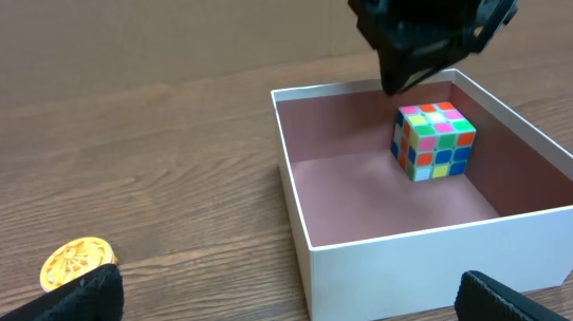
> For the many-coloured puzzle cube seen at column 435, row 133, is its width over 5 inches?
no
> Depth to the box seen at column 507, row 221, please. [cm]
Depth: 18.8 centimeters.
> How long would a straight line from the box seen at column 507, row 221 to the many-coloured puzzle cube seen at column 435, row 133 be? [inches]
My estimate is 5.5 inches.
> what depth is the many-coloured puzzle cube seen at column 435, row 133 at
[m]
About 0.316 meters.
